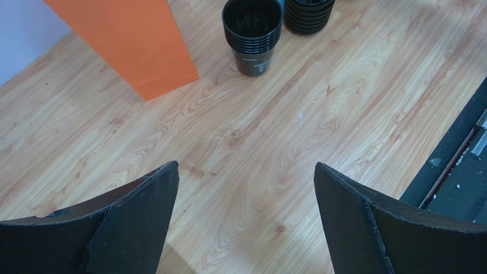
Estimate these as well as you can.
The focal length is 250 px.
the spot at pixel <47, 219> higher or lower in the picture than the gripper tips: lower
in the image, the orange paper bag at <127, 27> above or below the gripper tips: above
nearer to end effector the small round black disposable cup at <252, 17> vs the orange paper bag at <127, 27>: the orange paper bag
